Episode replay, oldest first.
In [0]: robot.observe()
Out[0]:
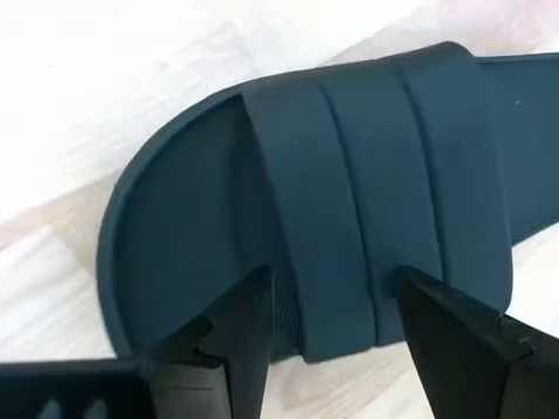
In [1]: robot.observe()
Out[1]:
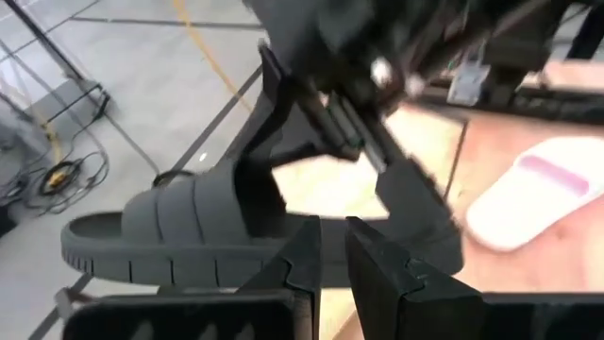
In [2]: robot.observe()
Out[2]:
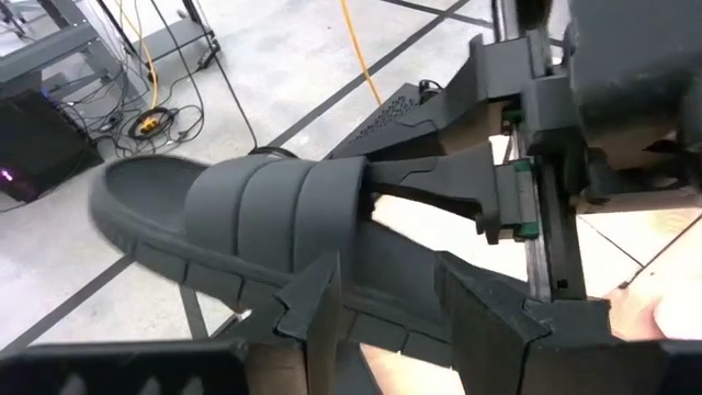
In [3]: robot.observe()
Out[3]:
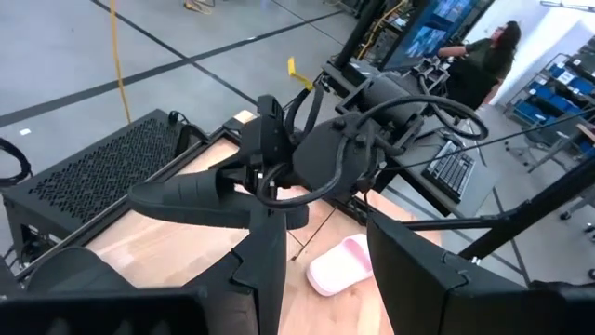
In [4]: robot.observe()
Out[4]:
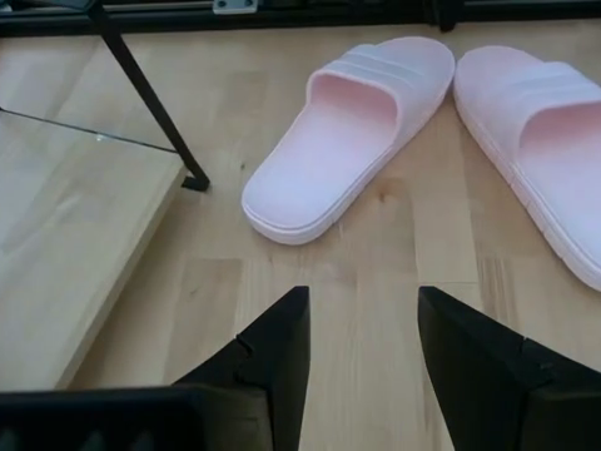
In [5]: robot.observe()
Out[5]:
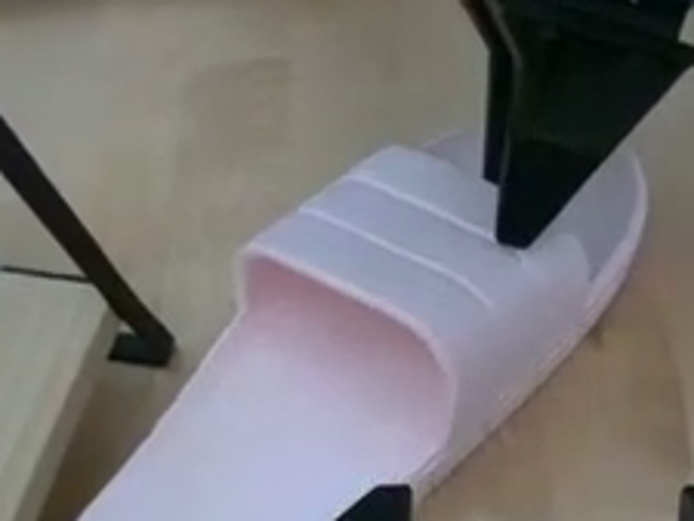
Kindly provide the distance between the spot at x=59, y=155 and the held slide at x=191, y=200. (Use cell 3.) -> Approximately 1540 millimeters.
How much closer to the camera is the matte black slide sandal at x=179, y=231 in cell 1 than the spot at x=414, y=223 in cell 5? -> 171 millimeters.
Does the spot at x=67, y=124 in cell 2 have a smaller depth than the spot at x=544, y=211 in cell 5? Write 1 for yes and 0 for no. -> 0
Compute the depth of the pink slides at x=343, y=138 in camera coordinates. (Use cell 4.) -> Approximately 351 millimeters.
